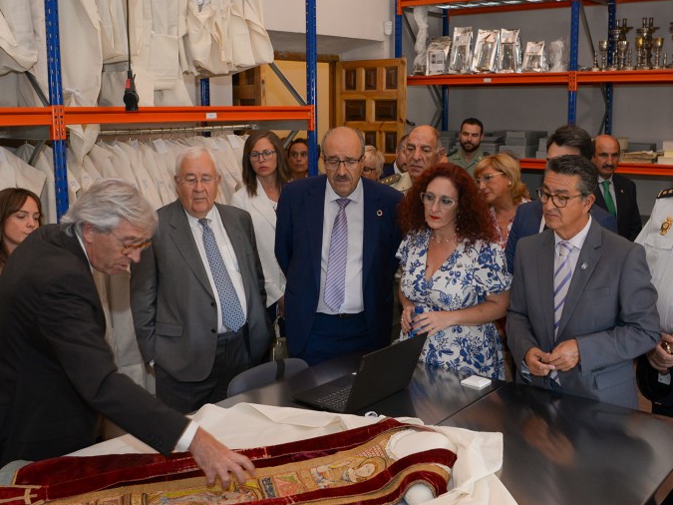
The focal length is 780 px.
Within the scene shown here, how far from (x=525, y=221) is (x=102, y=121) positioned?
6.38 feet

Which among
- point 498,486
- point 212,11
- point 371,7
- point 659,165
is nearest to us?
point 498,486

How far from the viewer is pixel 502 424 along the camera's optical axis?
2.31 m

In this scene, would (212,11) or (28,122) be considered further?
(212,11)

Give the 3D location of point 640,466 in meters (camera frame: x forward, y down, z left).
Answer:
(2.03, 0.56, -0.80)

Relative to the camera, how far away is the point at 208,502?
6.04 feet

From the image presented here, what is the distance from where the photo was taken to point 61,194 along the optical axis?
3399 mm

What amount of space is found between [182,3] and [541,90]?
436cm

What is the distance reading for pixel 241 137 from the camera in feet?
15.6

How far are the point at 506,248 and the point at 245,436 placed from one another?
5.31 ft

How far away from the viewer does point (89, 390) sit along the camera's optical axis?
2.05 m

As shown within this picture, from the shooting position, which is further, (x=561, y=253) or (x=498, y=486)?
(x=561, y=253)

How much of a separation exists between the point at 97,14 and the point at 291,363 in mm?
1745

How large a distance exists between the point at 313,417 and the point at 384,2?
565 cm

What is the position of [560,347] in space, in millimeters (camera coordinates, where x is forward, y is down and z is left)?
(2476, 306, -722)

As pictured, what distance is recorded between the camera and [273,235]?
13.4 feet

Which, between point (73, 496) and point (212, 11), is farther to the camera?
point (212, 11)

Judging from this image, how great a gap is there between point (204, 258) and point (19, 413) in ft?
3.81

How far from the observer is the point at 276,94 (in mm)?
6550

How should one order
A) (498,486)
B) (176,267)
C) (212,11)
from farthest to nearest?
1. (212,11)
2. (176,267)
3. (498,486)

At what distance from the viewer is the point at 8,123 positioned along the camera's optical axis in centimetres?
318

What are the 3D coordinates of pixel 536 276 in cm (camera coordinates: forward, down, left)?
(268, 8, -70)

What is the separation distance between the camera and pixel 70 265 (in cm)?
215
